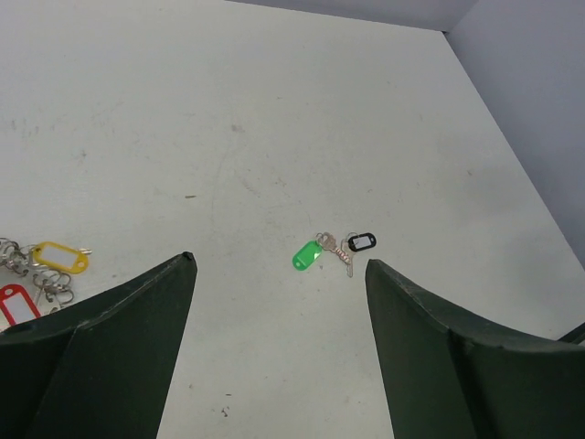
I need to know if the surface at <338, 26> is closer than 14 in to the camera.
No
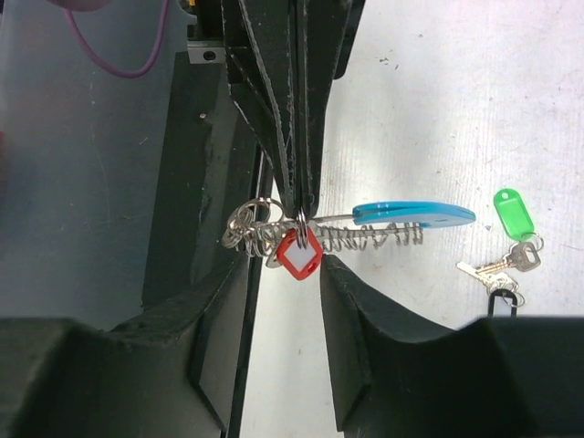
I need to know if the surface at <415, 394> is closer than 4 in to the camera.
Yes
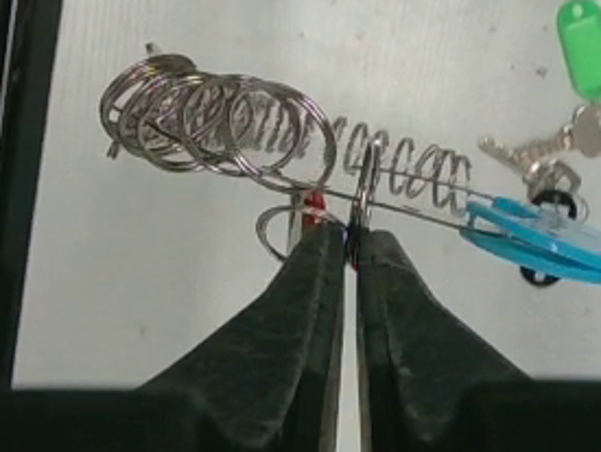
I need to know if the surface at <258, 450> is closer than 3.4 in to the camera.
Yes
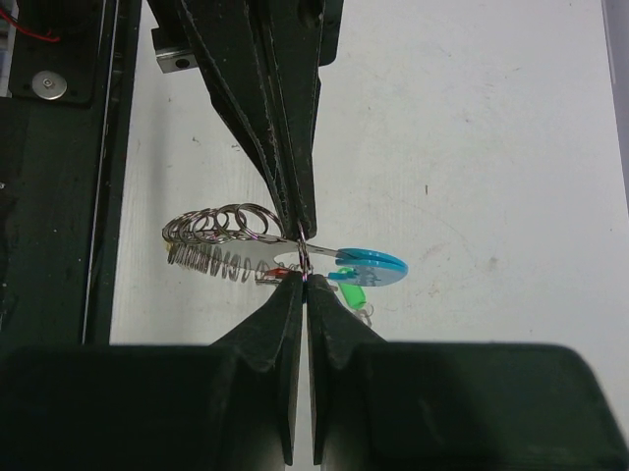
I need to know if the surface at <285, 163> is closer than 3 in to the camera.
No
